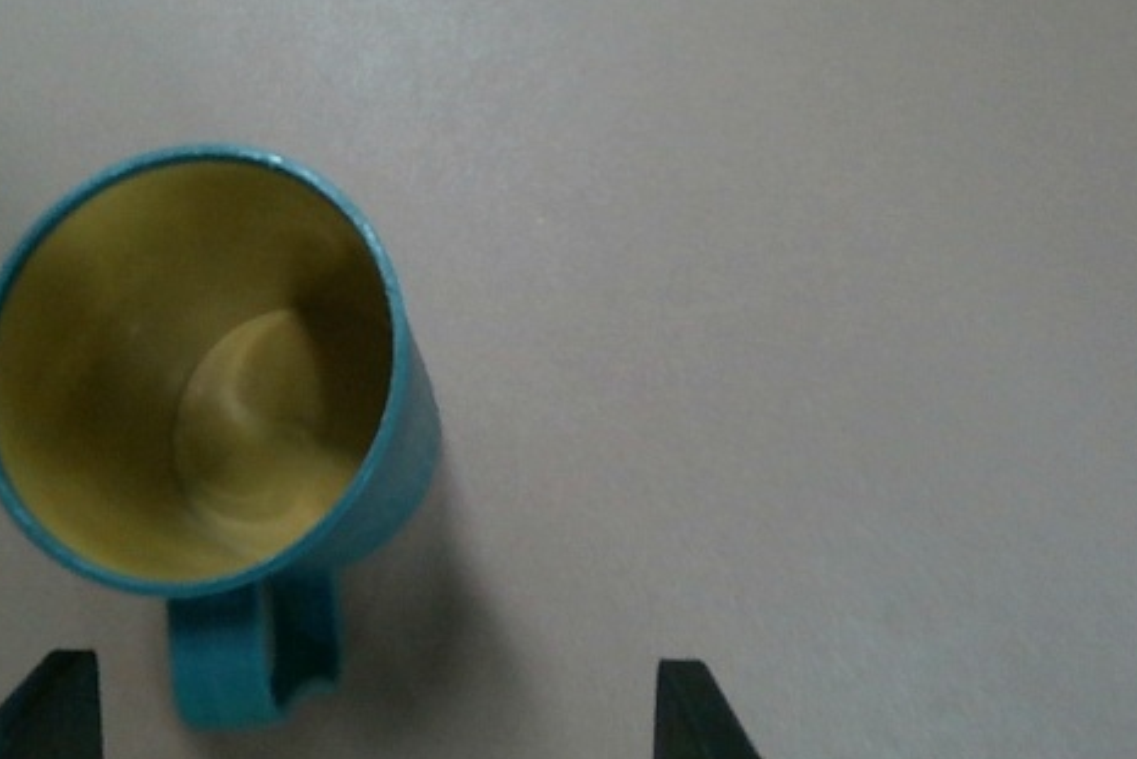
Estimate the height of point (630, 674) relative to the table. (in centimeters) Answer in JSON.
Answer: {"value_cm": 0.0}
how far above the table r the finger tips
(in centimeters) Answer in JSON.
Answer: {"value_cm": 8.2}
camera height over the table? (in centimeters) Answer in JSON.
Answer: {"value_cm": 25.5}
